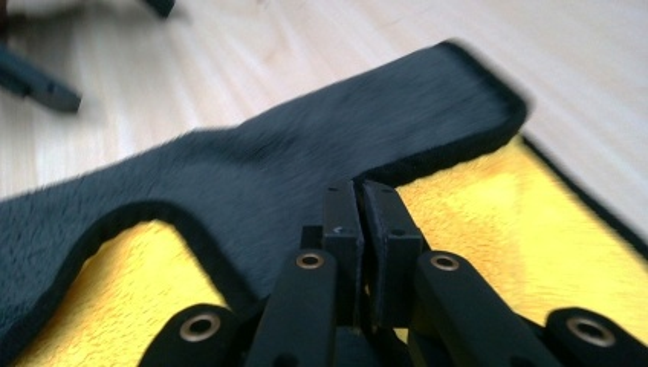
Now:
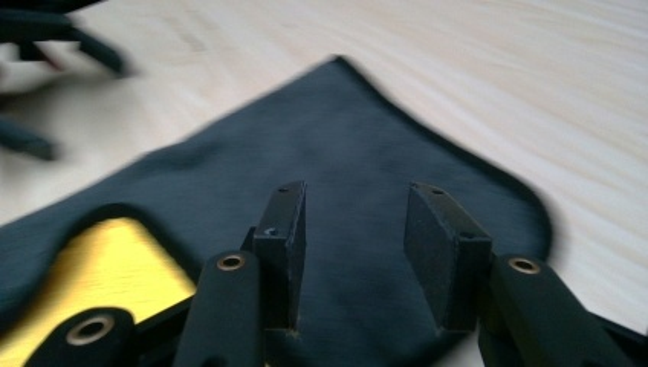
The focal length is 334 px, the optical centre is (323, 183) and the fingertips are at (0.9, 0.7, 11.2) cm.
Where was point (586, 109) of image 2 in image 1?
out of view
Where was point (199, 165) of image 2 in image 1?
[258, 157]
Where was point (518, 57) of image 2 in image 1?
out of view
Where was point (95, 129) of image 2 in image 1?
[125, 80]
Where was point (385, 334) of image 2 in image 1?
out of view
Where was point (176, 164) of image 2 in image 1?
[229, 152]
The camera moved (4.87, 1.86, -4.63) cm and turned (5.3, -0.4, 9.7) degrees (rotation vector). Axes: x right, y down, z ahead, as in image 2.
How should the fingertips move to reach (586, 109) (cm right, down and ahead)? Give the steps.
Same point in image 1: out of view, so can't triangulate
Estimated depth ≈ 20.4 cm
Right of the camera ≈ 16.3 cm
Down from the camera ≈ -4.6 cm
Offset = (right, down, depth) - fingertips = (16.3, -4.6, 20.4) - (0.9, 0.7, 11.2) = (15.4, -5.3, 9.2) cm
Between the fingers? no
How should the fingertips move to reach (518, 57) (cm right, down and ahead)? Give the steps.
Same point in image 1: out of view, so can't triangulate
Estimated depth ≈ 23.9 cm
Right of the camera ≈ 14.2 cm
Down from the camera ≈ -9.1 cm
Offset = (right, down, depth) - fingertips = (14.2, -9.1, 23.9) - (0.9, 0.7, 11.2) = (13.3, -9.8, 12.7) cm
Between the fingers? no
